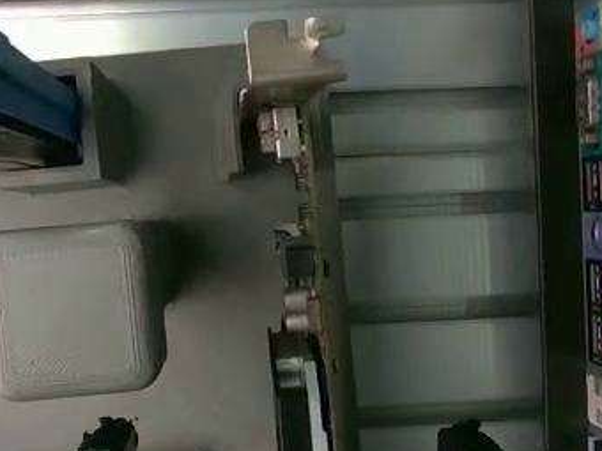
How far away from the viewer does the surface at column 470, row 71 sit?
About 27.0 cm from the camera.
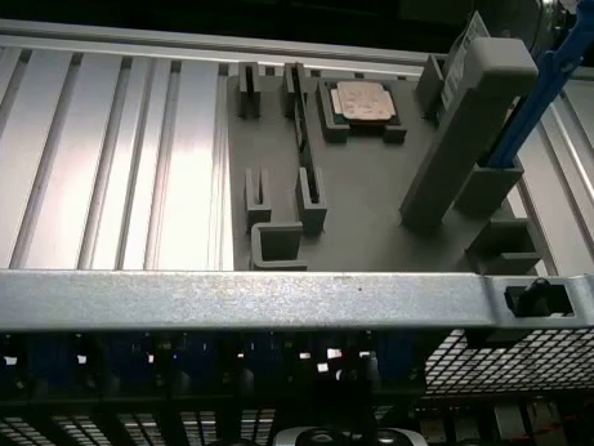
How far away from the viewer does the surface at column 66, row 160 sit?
About 37.6 cm from the camera.
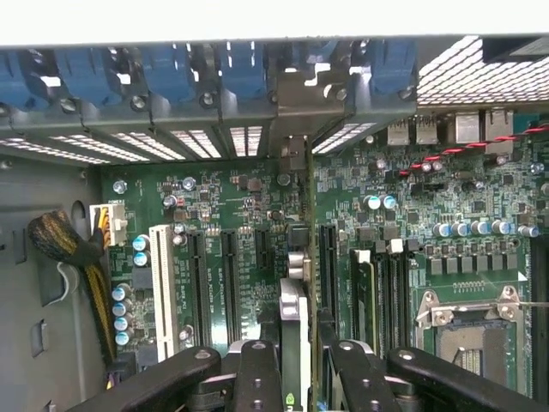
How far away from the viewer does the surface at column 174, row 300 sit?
About 20.7 cm from the camera.
